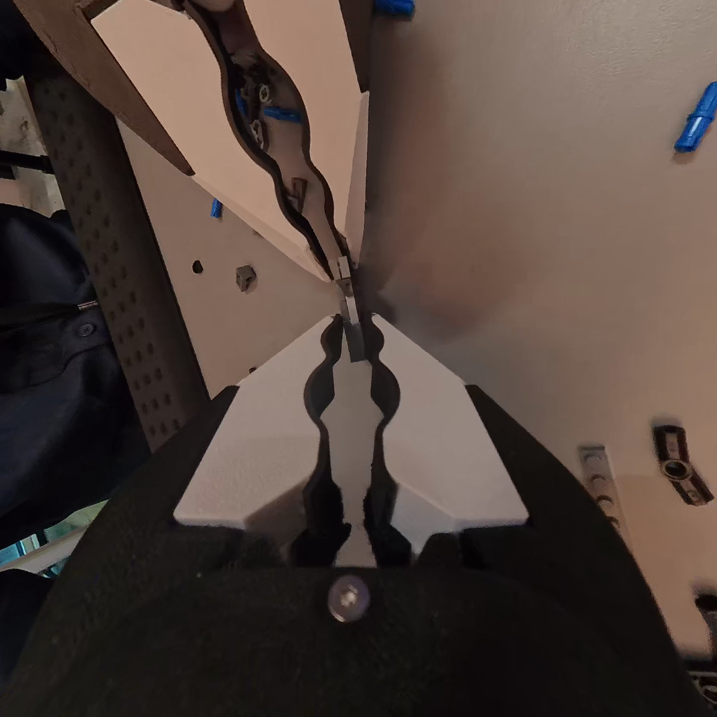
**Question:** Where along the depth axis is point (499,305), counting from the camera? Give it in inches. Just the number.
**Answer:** 5.5

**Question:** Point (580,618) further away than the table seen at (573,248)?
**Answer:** no

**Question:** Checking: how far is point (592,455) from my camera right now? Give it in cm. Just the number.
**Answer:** 12.9

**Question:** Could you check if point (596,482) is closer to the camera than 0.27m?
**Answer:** yes

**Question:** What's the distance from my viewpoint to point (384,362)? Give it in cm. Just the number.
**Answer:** 10.3

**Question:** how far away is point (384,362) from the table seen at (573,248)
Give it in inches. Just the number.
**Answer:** 3.1

